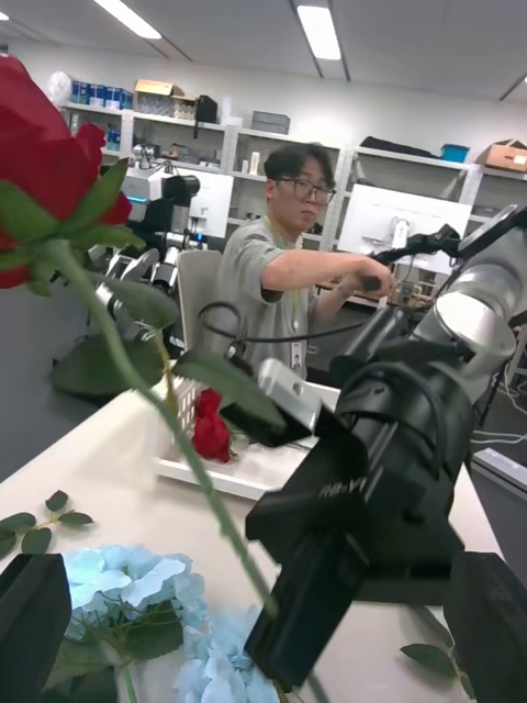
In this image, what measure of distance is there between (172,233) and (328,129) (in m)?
4.298

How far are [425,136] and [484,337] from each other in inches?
242.84

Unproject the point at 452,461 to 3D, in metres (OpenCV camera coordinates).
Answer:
(0.110, 0.063, 0.246)

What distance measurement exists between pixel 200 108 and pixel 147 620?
6.365 meters

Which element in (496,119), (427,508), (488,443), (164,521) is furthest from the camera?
(496,119)

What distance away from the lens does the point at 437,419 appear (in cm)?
25.1

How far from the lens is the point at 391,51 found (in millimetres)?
4639

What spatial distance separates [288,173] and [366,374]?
92.3cm

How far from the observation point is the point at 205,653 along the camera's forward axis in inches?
14.45

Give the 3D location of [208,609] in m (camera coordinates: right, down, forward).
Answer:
(-0.054, 0.263, 0.436)

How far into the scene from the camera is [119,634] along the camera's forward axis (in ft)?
1.377

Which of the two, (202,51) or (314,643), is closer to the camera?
(314,643)

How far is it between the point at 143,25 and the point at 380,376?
6342 mm

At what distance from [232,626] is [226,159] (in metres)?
6.182

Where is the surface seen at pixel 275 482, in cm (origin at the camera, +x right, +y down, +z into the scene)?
(2.3, 21.5, 70.6)

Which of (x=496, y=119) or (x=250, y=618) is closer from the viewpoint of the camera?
(x=250, y=618)

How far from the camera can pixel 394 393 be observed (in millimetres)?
265

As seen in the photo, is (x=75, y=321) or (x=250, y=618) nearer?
(x=250, y=618)

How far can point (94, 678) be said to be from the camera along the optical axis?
15.31 inches

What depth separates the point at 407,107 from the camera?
5421mm

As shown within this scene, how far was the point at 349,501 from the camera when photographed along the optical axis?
199mm

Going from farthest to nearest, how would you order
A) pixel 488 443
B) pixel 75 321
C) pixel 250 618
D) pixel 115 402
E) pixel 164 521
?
pixel 75 321 > pixel 488 443 > pixel 115 402 > pixel 164 521 > pixel 250 618

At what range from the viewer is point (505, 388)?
3840 millimetres
